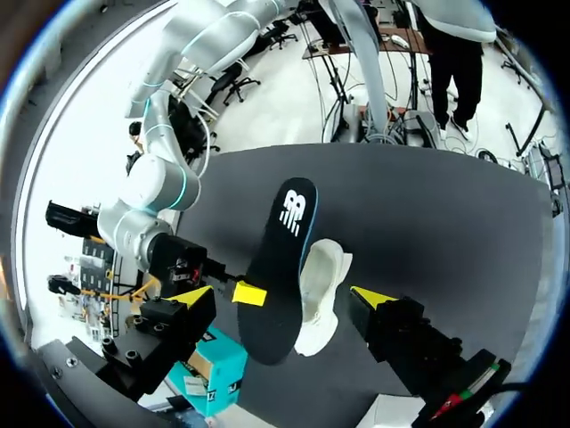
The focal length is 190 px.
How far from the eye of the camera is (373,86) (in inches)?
24.17

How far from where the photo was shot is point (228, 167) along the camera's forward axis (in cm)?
76.3

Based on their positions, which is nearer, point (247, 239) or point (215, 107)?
point (247, 239)

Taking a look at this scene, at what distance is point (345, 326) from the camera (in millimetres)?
383

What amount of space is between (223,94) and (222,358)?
384.4cm

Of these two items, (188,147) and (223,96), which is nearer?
(188,147)

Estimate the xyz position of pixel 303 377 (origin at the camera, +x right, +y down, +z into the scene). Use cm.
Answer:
(5.5, 43.7, 38.0)

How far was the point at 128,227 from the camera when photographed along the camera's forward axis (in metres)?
0.233

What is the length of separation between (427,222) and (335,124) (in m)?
0.779

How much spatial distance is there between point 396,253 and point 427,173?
0.759 feet

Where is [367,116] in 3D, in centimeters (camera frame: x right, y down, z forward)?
(55.9, -68.1, 102.8)

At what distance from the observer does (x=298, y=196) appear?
0.804 ft

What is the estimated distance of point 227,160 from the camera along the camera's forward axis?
0.783 m

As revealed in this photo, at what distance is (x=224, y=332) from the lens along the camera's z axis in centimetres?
54.0

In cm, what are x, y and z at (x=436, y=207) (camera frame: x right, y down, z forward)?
(37.8, -2.8, 34.9)

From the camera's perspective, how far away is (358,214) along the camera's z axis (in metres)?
0.449

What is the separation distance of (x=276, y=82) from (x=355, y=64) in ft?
3.785

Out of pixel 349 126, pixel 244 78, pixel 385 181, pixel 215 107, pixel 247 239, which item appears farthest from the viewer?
pixel 215 107

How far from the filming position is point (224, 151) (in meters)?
2.221

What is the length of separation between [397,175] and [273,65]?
10.817ft

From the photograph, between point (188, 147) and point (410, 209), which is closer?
point (410, 209)

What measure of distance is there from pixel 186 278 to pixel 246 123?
2.386 metres

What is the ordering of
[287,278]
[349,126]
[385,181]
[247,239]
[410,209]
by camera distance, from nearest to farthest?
1. [287,278]
2. [410,209]
3. [385,181]
4. [247,239]
5. [349,126]
